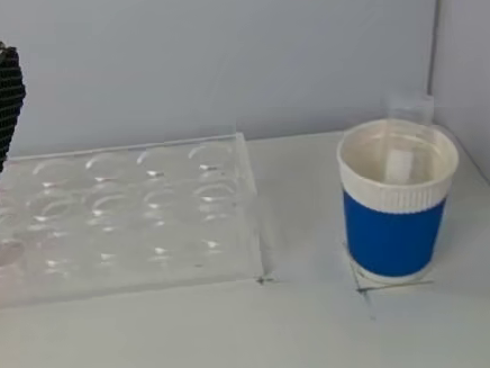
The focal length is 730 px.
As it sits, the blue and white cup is 91 millimetres tall.
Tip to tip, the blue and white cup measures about 109 millimetres.
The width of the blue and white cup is 63 millimetres.
